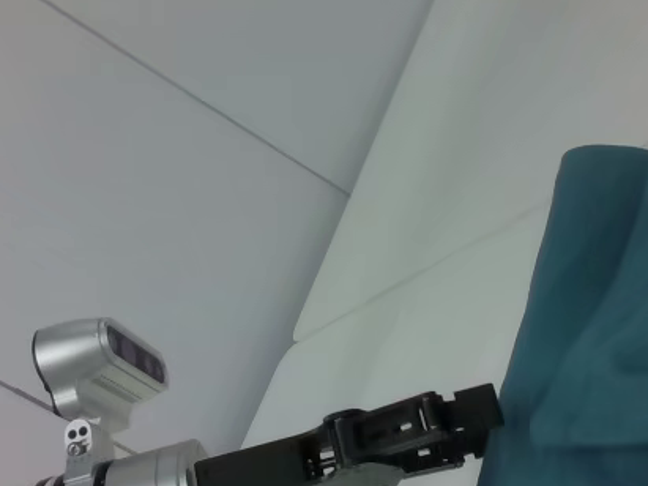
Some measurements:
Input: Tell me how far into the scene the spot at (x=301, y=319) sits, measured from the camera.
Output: around 105.6 cm
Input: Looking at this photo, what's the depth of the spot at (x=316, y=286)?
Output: around 107.3 cm
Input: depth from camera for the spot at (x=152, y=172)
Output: around 107.0 cm
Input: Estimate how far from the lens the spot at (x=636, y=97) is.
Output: around 62.3 cm
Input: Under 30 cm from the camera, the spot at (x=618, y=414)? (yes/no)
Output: no
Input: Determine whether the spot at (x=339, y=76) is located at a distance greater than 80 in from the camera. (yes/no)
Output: no
